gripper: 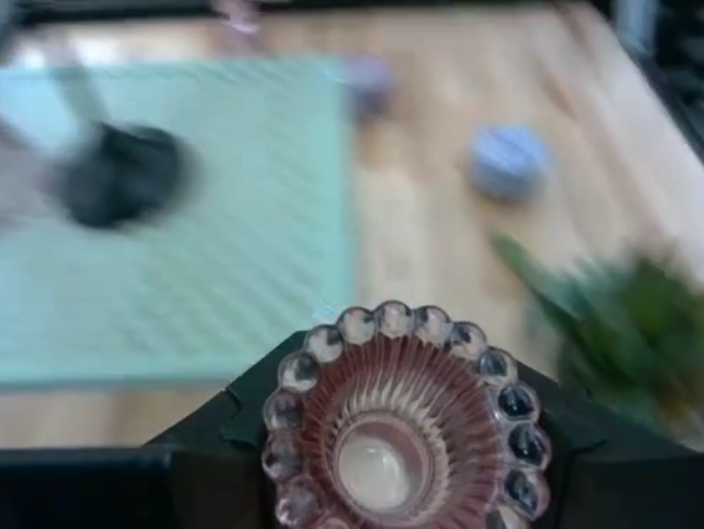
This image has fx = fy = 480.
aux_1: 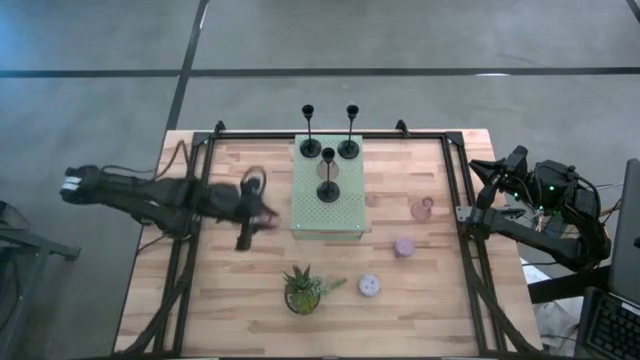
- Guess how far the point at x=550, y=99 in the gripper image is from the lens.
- 19.9 in
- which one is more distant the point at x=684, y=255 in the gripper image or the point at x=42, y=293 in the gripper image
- the point at x=684, y=255 in the gripper image
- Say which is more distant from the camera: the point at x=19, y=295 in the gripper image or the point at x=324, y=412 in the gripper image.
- the point at x=19, y=295 in the gripper image
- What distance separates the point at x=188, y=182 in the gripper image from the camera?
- 9.5 in
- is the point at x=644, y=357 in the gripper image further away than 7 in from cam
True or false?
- true
